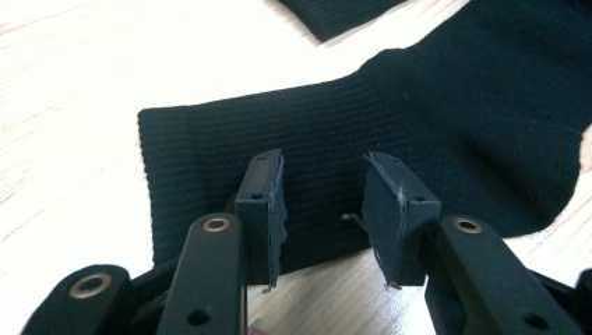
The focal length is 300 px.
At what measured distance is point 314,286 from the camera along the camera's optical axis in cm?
10.1

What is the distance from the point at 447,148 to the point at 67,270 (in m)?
0.139

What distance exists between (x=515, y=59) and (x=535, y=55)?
1.2 cm

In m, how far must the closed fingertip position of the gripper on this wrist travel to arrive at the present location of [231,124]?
0.045

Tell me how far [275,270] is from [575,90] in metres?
0.164

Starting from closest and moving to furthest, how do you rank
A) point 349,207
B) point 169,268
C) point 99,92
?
1. point 169,268
2. point 349,207
3. point 99,92

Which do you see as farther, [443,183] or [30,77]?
[30,77]

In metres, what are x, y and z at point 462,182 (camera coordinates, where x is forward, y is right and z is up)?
(0.103, 0.057, -0.005)

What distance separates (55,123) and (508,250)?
0.536 ft

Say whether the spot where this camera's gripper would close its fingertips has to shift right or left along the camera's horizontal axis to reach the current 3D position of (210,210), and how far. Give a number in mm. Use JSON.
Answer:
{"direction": "left", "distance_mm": 37}

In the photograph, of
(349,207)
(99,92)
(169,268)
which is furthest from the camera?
(99,92)

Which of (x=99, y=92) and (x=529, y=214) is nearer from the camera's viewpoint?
(x=529, y=214)

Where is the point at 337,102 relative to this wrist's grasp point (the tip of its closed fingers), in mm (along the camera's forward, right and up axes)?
(17, 8, 36)

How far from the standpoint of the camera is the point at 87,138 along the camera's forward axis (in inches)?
4.90

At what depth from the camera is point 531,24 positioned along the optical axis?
0.517ft

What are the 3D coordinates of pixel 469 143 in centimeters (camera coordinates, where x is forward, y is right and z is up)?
(11.2, 6.4, 0.9)

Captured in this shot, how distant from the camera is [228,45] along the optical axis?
0.495 feet

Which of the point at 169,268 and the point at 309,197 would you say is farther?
the point at 309,197

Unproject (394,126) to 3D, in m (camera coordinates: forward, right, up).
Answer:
(0.116, 0.038, 0.016)

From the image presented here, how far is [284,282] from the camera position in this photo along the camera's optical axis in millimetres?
102

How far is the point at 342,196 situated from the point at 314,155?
1.8 centimetres

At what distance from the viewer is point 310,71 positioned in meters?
0.145

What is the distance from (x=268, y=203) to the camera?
0.073m

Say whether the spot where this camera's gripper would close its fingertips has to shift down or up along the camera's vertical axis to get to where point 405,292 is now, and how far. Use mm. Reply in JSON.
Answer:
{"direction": "down", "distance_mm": 34}

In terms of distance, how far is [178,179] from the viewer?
0.357 ft

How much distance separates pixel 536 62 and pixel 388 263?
14.3 centimetres

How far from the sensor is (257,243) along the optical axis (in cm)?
7.5
